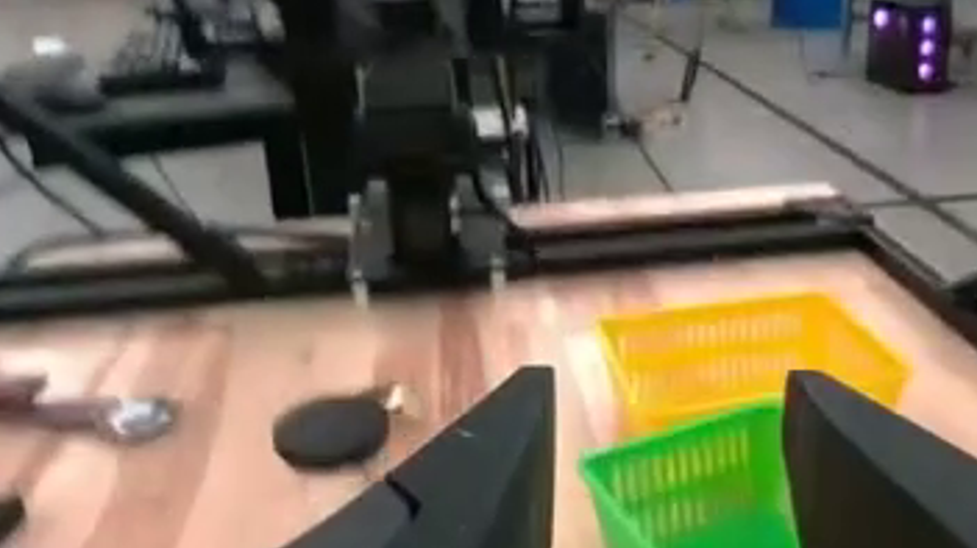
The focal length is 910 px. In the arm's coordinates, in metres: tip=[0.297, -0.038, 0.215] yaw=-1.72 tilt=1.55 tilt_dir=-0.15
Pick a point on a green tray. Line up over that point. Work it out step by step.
Green tray: at (686, 485)
Spot straight below the gripper: below the image
Offset right in the image ~ 0.035 m
Offset up in the image ~ 0.270 m
Image right, in the arm's axes = (cos(yaw), sin(yaw)) = (cos(-1.72), sin(-1.72)) = (-0.149, -0.989)
Image up, in the arm's axes = (-sin(yaw), cos(yaw)) = (0.989, -0.149)
Move = offset right * image right + offset up * image up = 0.035 * (-0.149, -0.989) + 0.270 * (0.989, -0.149) = (0.262, -0.075) m
Target = tip + move = (0.297, -0.038) + (0.262, -0.075) = (0.559, -0.113) m
Length of the move = sqrt(0.262**2 + (-0.075)**2) = 0.273 m
Lined up before moving (within 0.02 m)? 0.273 >= 0.02, so no
